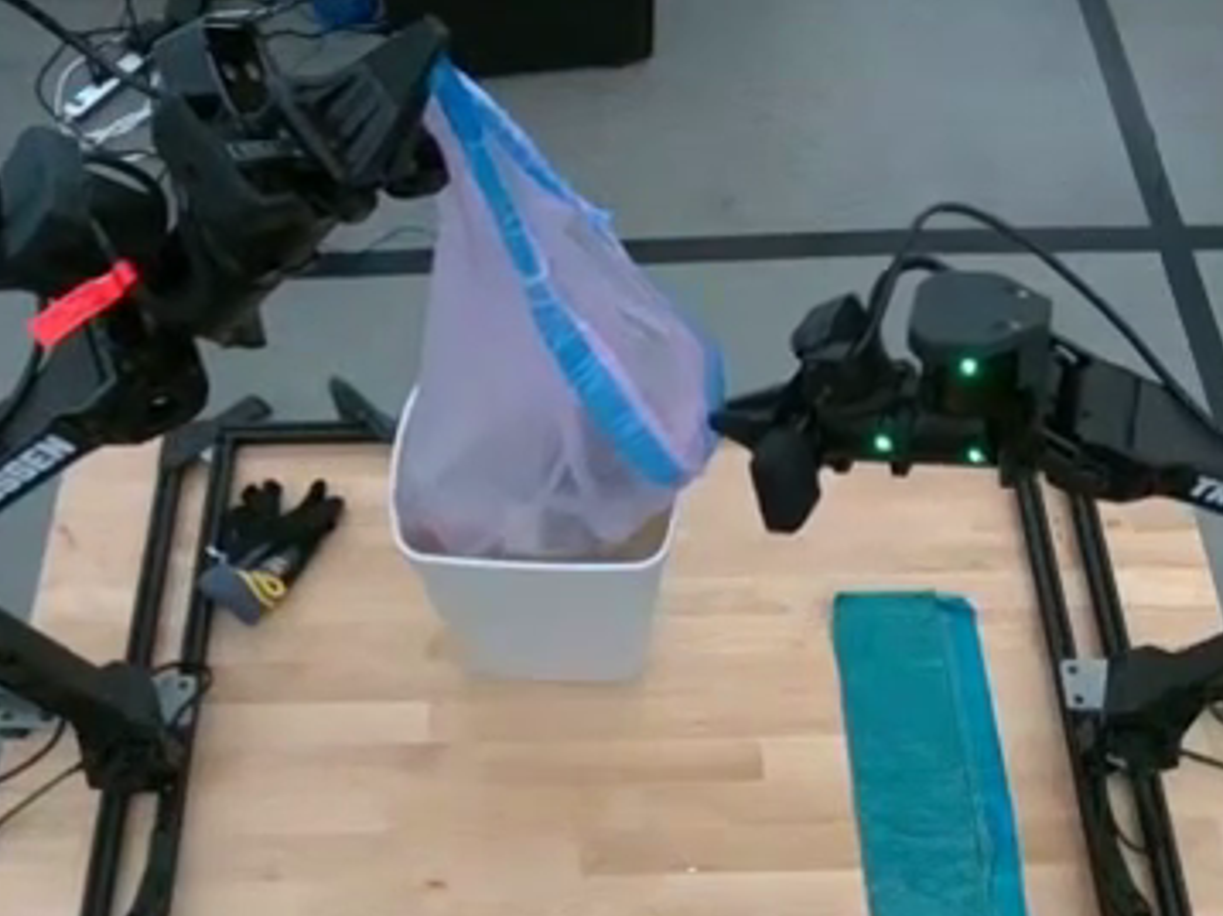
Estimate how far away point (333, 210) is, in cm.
52.6
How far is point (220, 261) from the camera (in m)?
0.537
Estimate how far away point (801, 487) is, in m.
0.669
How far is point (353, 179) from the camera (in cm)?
49.3
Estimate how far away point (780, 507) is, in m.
0.681
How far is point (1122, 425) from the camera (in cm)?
63.2
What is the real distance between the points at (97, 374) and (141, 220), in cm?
10.1
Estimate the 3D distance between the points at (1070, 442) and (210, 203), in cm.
47.2
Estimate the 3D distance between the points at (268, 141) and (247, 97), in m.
0.060
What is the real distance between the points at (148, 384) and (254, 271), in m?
0.089
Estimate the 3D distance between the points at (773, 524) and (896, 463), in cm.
9.2
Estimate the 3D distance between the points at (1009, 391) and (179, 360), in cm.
46.7
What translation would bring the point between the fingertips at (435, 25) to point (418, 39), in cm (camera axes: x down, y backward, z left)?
0.7, 0.2, 0.7
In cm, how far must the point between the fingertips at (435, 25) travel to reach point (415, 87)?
2.7
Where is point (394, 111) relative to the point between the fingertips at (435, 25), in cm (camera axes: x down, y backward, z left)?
3.5, -0.7, 2.0
